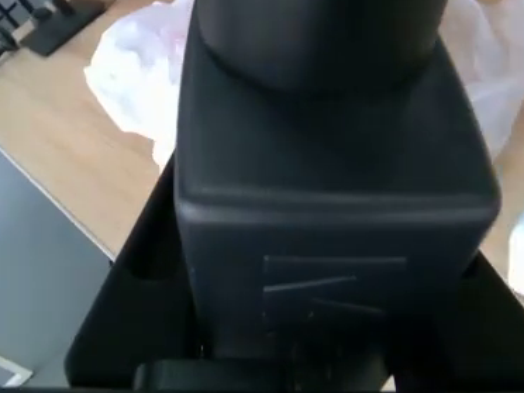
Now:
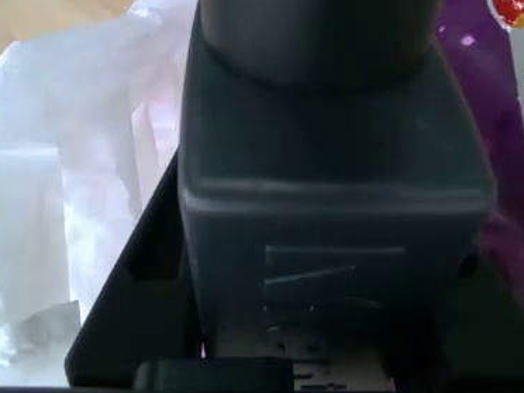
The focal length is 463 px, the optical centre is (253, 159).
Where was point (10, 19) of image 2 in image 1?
[73, 89]
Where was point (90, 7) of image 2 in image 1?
hidden
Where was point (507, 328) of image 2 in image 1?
on the gripper
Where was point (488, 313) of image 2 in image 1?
on the gripper
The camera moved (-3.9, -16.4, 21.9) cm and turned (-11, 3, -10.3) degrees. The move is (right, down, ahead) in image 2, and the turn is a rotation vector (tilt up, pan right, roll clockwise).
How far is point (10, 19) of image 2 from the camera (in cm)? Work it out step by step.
In image 1: (73, 89)
Lens distortion: small
Without the rotation = (73, 89) rotated by (11, -3, 10.3) degrees = (58, -45)
Disparity in y = -45 - 19 = -64 px
Pixels from centre = -45 - 159 = -204 px
Depth = (focal length × move down - pixels from centre × move ahead) / disparity = (463 × (-16.4) - (-204) × 21.9) / (-64) = (-7593.2 - (-4467.6)) / (-64) = -3125.6 / (-64) = 48.8 cm
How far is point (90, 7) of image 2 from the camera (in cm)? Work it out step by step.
In image 1: hidden, so can't triangulate
Estimated depth ≈ 46.0 cm
